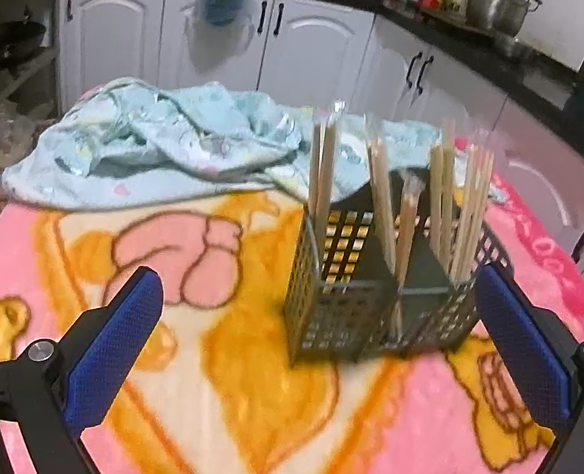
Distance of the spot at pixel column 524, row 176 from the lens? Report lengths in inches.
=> Roughly 27.0 in from the viewpoint.
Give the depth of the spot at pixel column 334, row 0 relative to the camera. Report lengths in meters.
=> 1.239 m from the camera.
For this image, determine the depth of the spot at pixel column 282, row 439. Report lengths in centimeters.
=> I'd estimate 27.0 cm.
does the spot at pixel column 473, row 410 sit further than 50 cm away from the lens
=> no
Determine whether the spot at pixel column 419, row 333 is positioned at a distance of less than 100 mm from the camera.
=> no
